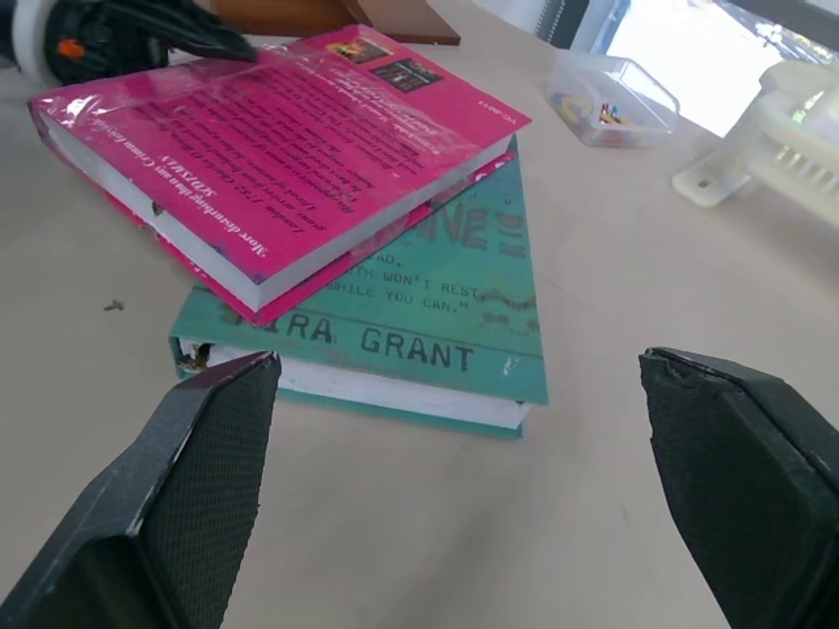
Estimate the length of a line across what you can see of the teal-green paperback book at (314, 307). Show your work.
Actual size: about 17.0 cm
Opposite edges: (175, 325), (532, 280)
Apparent size = sqrt((532 - 175)^2 + (325 - 280)^2) = 360 px
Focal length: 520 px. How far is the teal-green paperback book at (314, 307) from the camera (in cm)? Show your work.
Distance = focal length * actual size / apparent size = 520 * 17.0 / 360 = 24.6 cm
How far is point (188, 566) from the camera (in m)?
0.062
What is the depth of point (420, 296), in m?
0.243
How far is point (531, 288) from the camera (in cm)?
26.2
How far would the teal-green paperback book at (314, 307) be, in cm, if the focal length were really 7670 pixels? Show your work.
Distance = focal length * actual size / apparent size = 7670 * 17.0 / 360 = 362.2 cm
